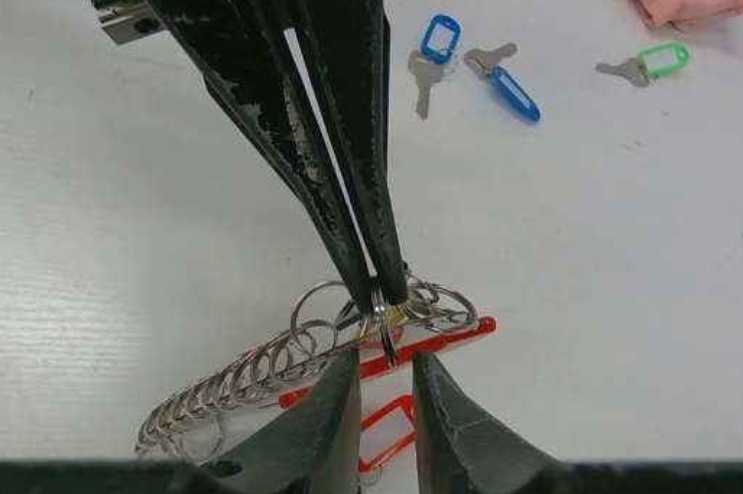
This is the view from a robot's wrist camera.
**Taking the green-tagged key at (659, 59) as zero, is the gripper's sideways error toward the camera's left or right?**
left

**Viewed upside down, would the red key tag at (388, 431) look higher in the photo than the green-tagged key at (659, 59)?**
yes

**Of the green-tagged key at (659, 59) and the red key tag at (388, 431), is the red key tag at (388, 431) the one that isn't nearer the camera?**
no

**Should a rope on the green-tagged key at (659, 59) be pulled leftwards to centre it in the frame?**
yes

